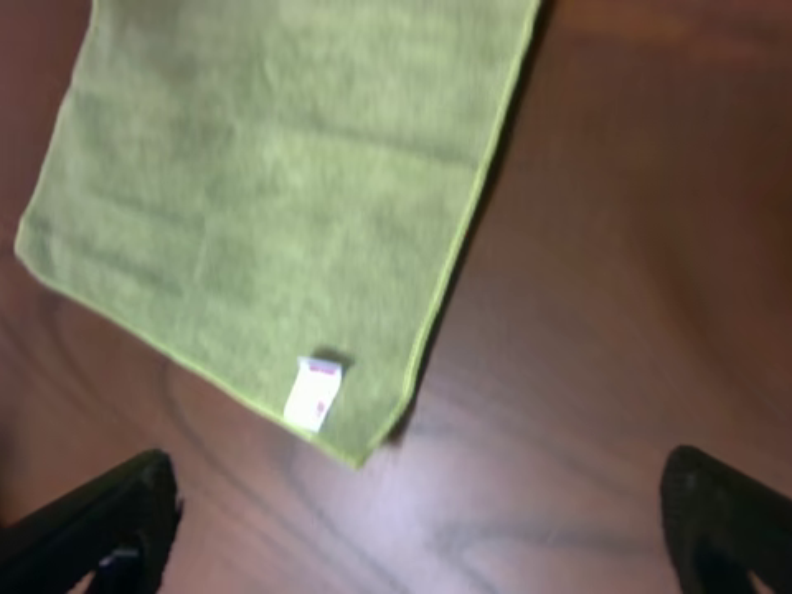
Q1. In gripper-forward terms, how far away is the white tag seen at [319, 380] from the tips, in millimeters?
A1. approximately 147 millimeters

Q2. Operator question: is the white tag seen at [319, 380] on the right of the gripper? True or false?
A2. false

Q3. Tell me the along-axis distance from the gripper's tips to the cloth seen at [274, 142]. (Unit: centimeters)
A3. approximately 22.2 centimeters

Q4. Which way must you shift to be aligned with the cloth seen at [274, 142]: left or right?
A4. left

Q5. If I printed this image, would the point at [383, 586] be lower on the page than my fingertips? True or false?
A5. true

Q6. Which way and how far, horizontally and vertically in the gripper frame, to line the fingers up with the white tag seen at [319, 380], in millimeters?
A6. left by 45 millimeters; down by 75 millimeters

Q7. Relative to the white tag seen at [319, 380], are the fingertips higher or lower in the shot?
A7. lower

